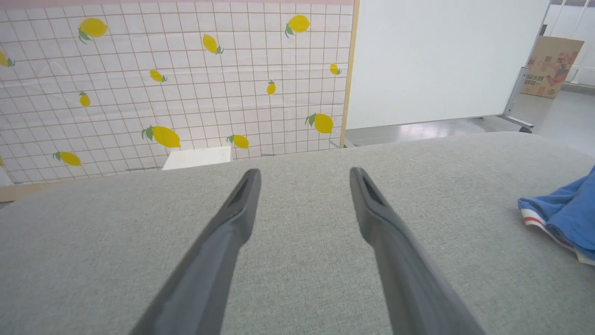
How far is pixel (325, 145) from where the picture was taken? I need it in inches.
roughly 38.4 inches

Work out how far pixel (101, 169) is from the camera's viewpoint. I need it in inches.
roughly 32.6 inches

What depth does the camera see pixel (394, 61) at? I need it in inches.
roughly 41.1 inches

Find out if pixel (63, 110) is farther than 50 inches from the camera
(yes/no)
no

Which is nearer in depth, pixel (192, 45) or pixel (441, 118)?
pixel (192, 45)

